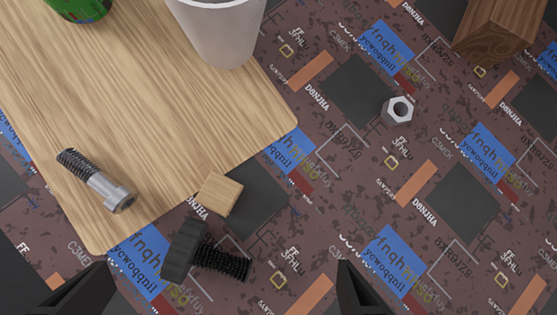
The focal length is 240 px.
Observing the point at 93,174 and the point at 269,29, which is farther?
the point at 269,29

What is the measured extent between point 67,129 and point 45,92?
0.041 meters

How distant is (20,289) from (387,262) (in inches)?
54.98

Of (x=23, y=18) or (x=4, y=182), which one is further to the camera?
(x=23, y=18)

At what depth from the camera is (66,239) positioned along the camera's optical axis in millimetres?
201

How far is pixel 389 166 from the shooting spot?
0.245 metres

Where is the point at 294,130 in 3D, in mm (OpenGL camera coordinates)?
(16, 27, -239)

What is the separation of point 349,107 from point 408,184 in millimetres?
98

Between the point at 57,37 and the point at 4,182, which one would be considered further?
the point at 57,37

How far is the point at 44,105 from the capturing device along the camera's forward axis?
8.44 inches

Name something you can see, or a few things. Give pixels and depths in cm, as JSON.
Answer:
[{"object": "block", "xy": [219, 193], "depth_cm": 19.2}, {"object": "nut", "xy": [402, 108], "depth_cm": 25.0}, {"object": "bolt", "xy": [200, 255], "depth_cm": 18.4}, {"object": "cup", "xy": [220, 28], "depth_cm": 16.7}]

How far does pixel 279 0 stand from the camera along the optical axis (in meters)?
0.260

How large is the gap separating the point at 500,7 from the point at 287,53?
20.9cm

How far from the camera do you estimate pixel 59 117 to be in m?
0.214

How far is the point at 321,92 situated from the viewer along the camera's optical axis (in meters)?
0.249

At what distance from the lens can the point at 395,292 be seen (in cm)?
22.6

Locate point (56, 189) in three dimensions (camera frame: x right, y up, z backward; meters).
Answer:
(-0.189, -0.027, -0.205)

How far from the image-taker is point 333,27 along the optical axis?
0.263 meters
